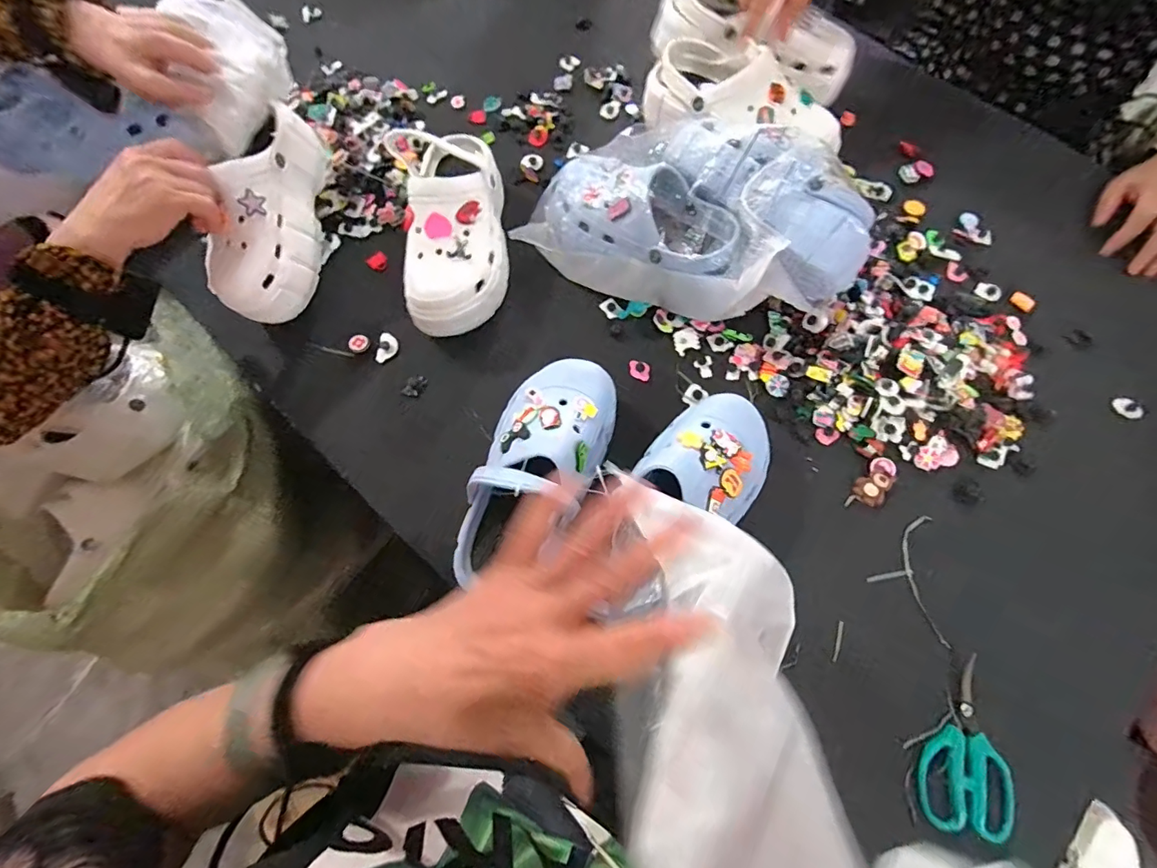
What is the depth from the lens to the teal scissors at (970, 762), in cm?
45.8
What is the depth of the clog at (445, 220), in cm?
57.8
